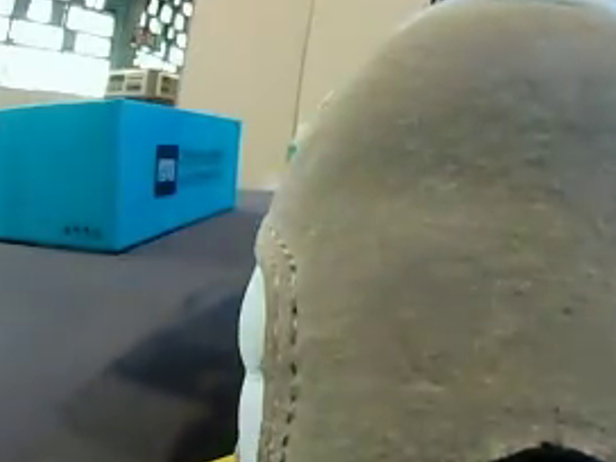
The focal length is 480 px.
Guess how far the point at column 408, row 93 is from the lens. It's 6.3 centimeters away.
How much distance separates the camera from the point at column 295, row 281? The depth is 6.7 centimeters.
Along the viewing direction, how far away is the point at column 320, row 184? It's roughly 6.8 centimeters from the lens.
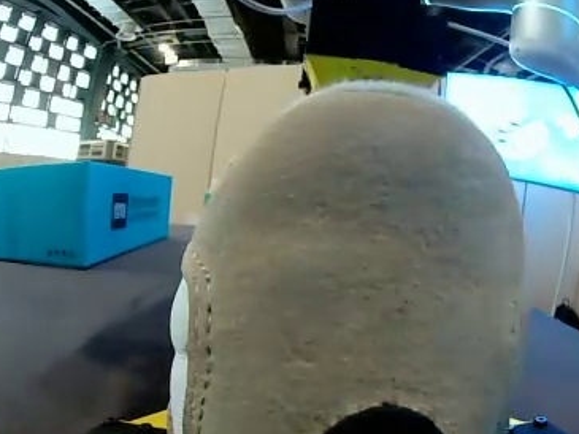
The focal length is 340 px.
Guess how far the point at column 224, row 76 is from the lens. It's 245.0 centimeters away.
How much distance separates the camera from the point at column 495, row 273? The depth is 6.2 centimeters.
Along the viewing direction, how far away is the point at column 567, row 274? It's roughly 205.0 centimeters from the lens.
